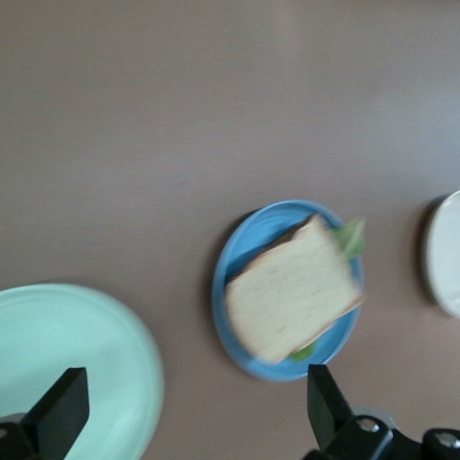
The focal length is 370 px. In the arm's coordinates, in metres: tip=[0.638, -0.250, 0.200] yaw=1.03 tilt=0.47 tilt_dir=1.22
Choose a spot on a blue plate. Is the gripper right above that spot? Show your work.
Blue plate: at (264, 225)
Where the gripper would land: (119, 305)
Gap right in the picture ≈ 0.162 m
Gap up in the picture ≈ 0.070 m
Picture right, in the arm's axes = (cos(yaw), sin(yaw)) = (cos(1.03), sin(1.03)) = (0.515, 0.857)
Picture up, in the arm's axes = (-sin(yaw), cos(yaw)) = (-0.857, 0.515)
Move = gap right × picture right + gap up × picture up = 0.162 × (0.515, 0.857) + 0.070 × (-0.857, 0.515) = (0.023, 0.175) m
Target = tip + move = (0.638, -0.250) + (0.023, 0.175) = (0.661, -0.075) m
Distance to move = √(0.023² + 0.175²) = 0.177 m
Lined up (within 0.02 m)? 0.177 ≥ 0.02, so no
